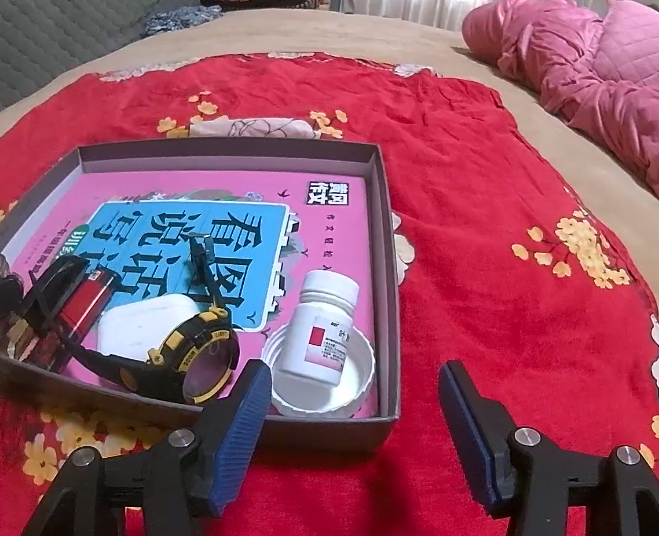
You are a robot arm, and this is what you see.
[request] Is the separation between the point at (x=329, y=378) and the camera under 34 cm?
[reply] Yes
[request] For this image, determine the depth of the point at (x=156, y=67).
[reply] About 54.2 cm
[request] What is the distance between the camera and the point at (x=489, y=254)?
[reply] About 23.3 cm
[request] Say the depth of the point at (x=282, y=313).
[reply] About 19.0 cm
[request] From where the camera stands, is the point at (x=132, y=209) or the point at (x=415, y=8) closer?
[reply] The point at (x=132, y=209)
[request] Looking at this photo, what's the depth of the point at (x=609, y=313)?
[reply] About 19.9 cm
